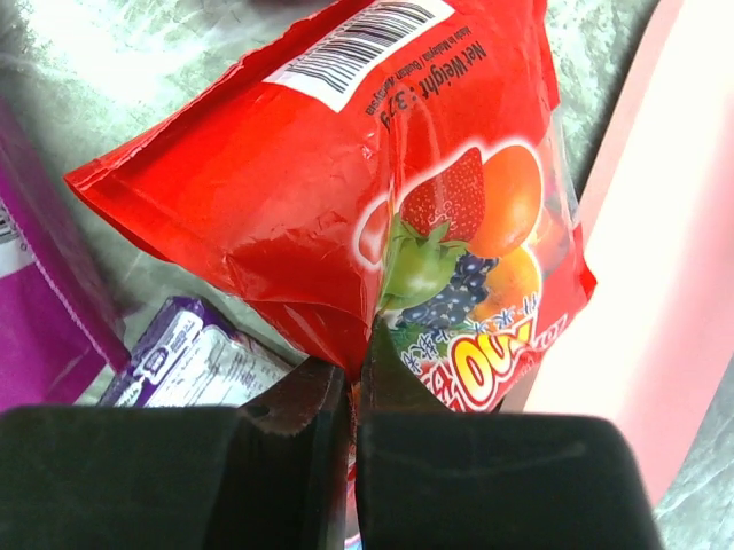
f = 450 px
Question: Quick one: depth of the point at (x=229, y=95) in centimetres? Digits only.
Answer: 10.2

Question: How much distance separates the camera from the point at (x=86, y=371) in centimetres? Digits only.
Answer: 12.3

Question: Find the distance between the point at (x=396, y=510) and the camera. (Unit: centimetres) Digits only.
Answer: 2.9

